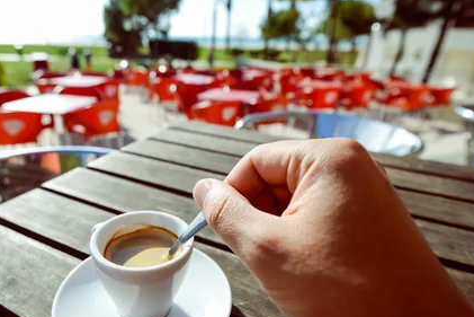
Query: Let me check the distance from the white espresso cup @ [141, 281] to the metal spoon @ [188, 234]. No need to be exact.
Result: About 0.05 m
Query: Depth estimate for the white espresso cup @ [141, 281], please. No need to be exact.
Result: About 0.24 m
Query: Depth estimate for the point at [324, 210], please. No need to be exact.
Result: About 0.23 m
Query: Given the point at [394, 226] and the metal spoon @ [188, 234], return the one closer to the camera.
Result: The point at [394, 226]
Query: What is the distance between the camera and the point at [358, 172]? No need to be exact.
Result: About 0.24 m
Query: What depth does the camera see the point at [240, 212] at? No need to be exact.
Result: About 0.26 m
